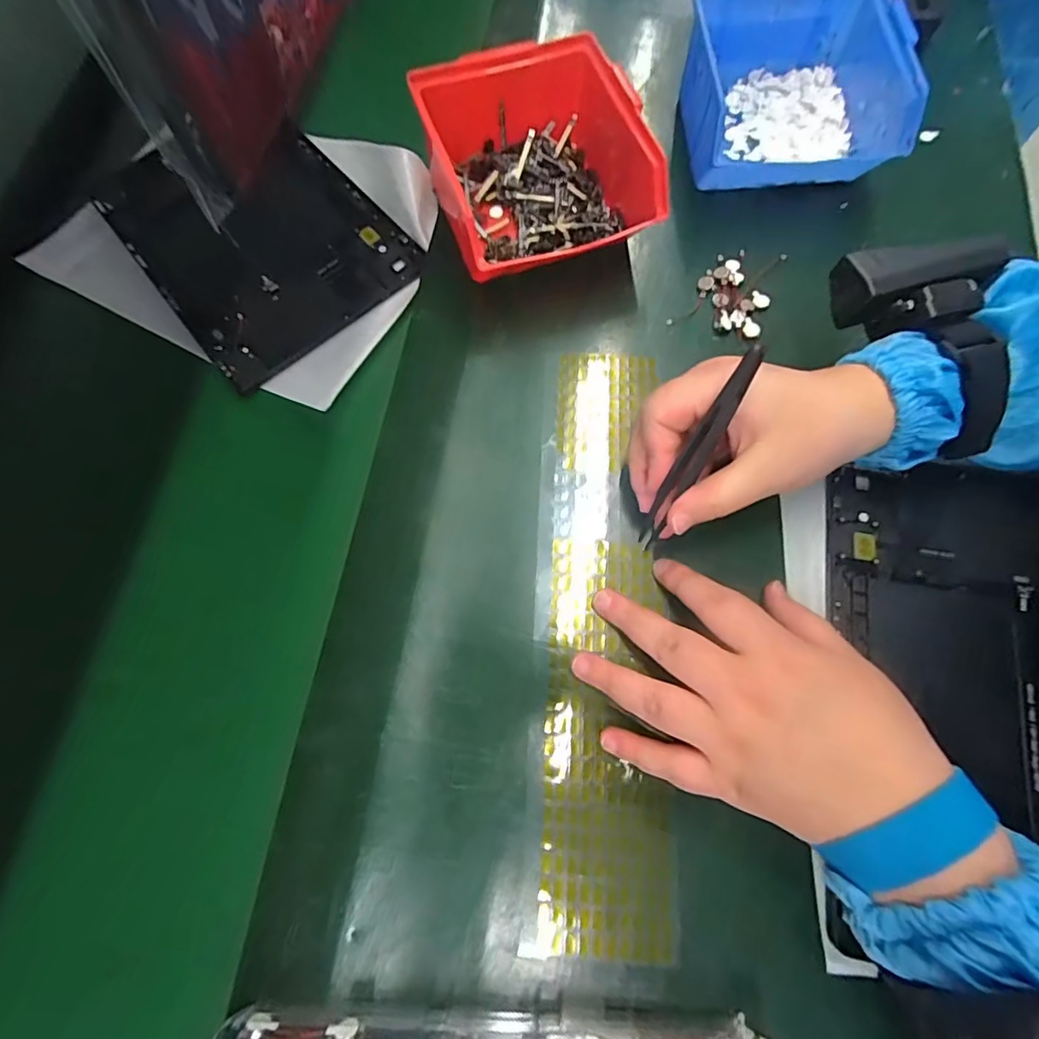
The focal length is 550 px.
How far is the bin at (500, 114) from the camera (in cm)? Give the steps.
Edge pixels: (434, 191), (652, 130)
Real span across the view ≈ 14.3 cm
Span in the image = √((652 − 434)² + (191 − 130)²) = 226 px
Depth = focal length × real span / span in the image = 550 × 14.3 / 226 = 34.8 cm
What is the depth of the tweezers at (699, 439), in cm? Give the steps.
Edge pixels: (762, 346), (643, 544)
Real span across the view ≈ 11.1 cm
Span in the image = √((762 − 643)² + (544 − 346)²) = 231 px
Depth = focal length × real span / span in the image = 550 × 11.1 / 231 = 26.4 cm
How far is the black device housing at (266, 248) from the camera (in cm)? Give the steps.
Edge pixels: (155, 151), (308, 355)
Real span across the view ≈ 18.1 cm
Span in the image = √((308 − 155)² + (355 − 151)²) = 255 px
Depth = focal length × real span / span in the image = 550 × 18.1 / 255 = 39.0 cm
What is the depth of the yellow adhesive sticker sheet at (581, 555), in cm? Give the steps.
Edge pixels: (596, 353), (596, 960)
Real span across the view ≈ 31.9 cm
Span in the image = 960 − 353 = 607 px
Depth = focal length × real span / span in the image = 550 × 31.9 / 607 = 28.9 cm
